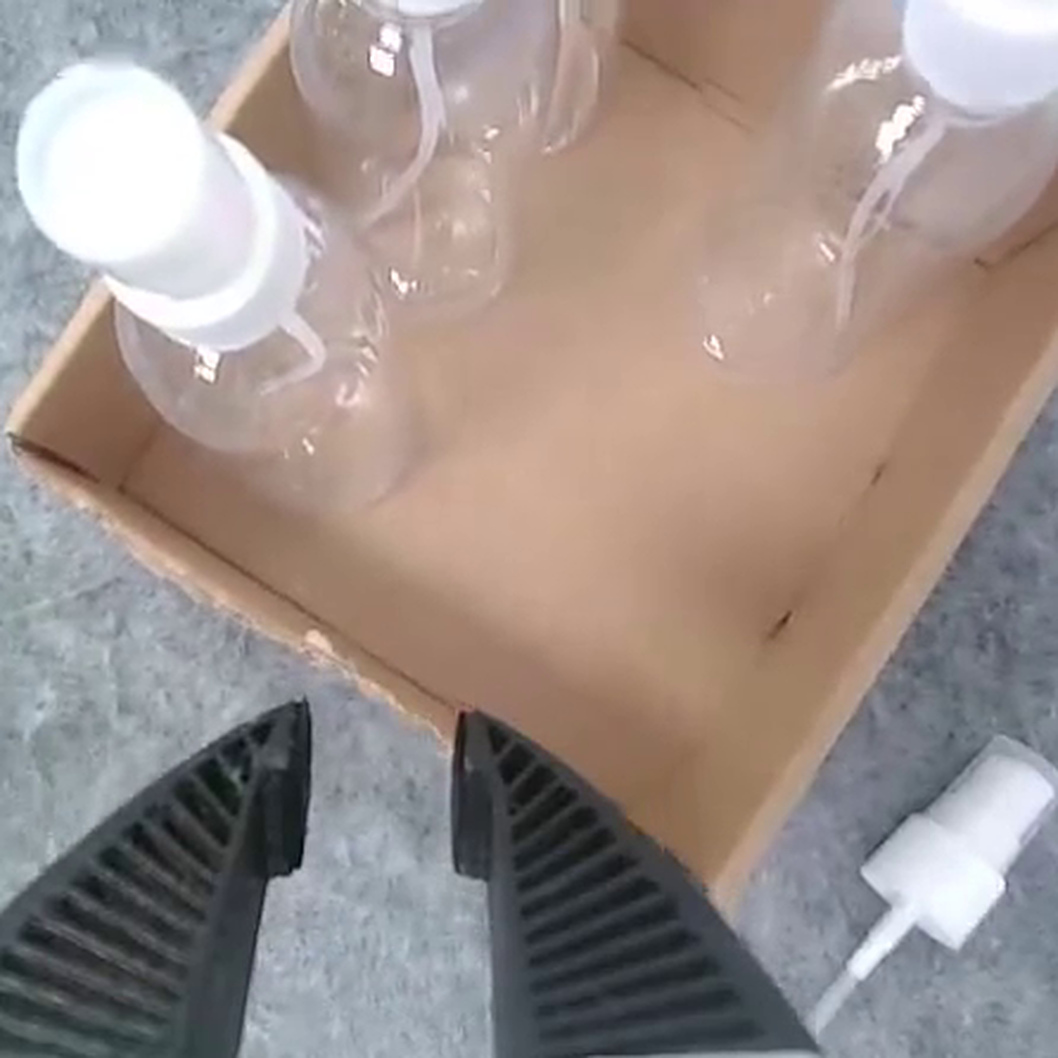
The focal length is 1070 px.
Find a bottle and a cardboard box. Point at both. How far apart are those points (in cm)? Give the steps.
Bottle: at (916, 136), depth ≈ 15.3 cm
Cardboard box: at (648, 558), depth ≈ 25.5 cm
Difference across the image ≈ 6.1 cm
Depth difference = 25.5 - 15.3 = 10.2 cm
Distance = √(difference across the image² + depth difference²) = √(6.1² + 10.2²) = 11.9 cm
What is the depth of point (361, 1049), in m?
0.241
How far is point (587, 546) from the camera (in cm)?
25.6
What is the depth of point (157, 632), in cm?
25.4
